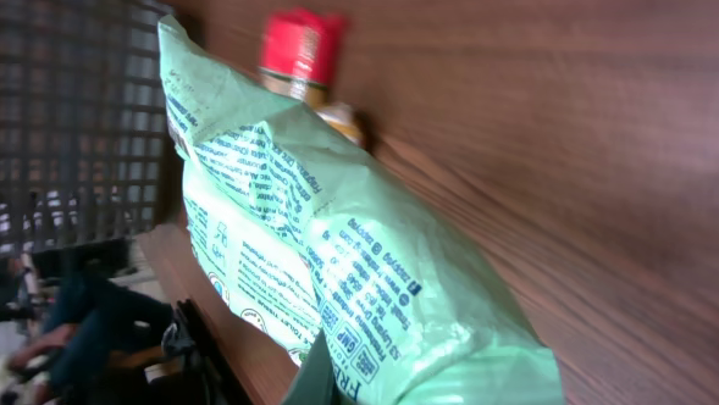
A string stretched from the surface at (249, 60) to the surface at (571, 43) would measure 37.0 centimetres.
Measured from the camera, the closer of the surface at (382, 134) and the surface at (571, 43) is the surface at (571, 43).
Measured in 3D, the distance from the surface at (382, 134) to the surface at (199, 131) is 23.1 centimetres.
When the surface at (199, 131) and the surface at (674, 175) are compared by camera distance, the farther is the surface at (674, 175).
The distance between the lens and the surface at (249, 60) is 47.9 centimetres.
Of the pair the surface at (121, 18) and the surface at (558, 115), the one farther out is the surface at (121, 18).
